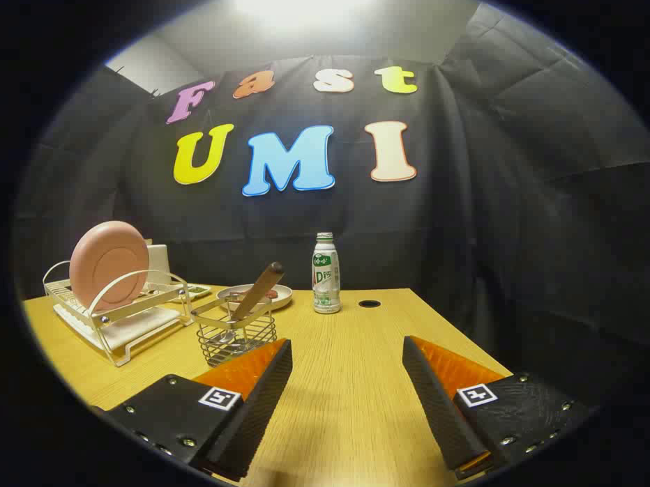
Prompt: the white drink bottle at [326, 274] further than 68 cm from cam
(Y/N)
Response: N

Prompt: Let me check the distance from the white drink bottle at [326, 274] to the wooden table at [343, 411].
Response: The distance is about 35 cm.

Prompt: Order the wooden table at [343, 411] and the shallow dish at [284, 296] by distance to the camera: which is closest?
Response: The wooden table.

